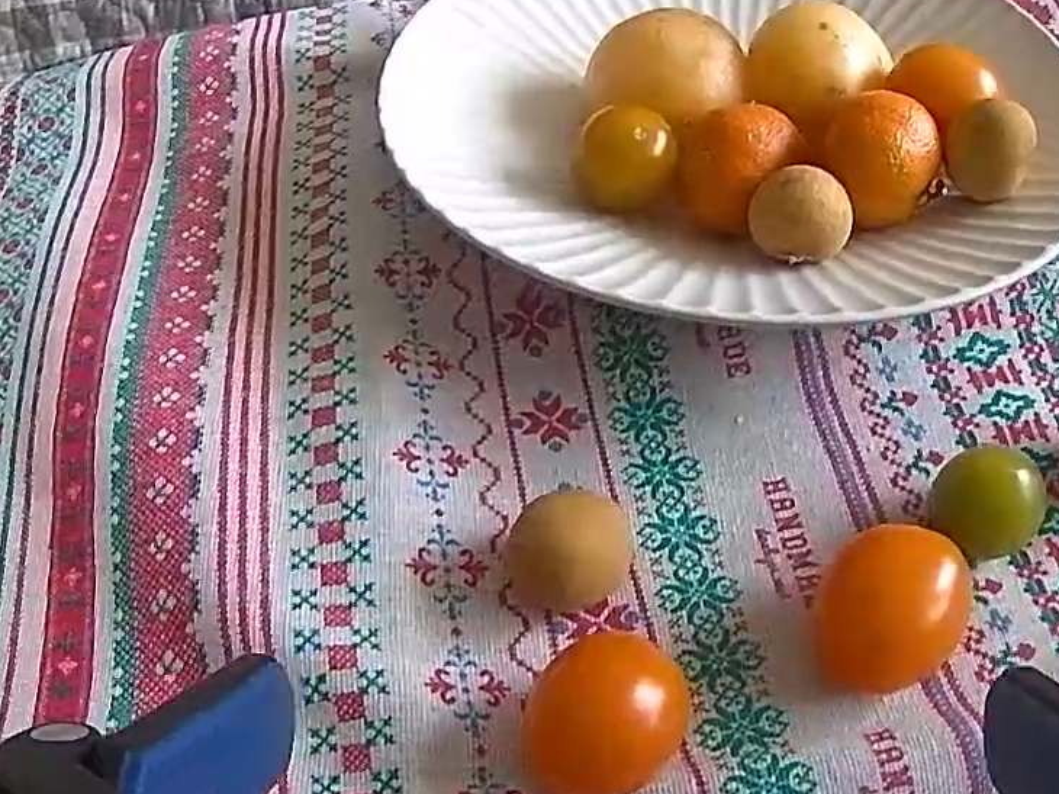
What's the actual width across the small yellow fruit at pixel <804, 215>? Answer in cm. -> 2.6 centimeters
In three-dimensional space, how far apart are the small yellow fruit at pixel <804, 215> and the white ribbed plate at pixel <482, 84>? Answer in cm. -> 11.7 centimeters
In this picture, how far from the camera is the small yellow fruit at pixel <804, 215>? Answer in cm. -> 26.7 centimeters
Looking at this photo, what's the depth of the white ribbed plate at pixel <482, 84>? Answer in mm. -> 321 millimeters
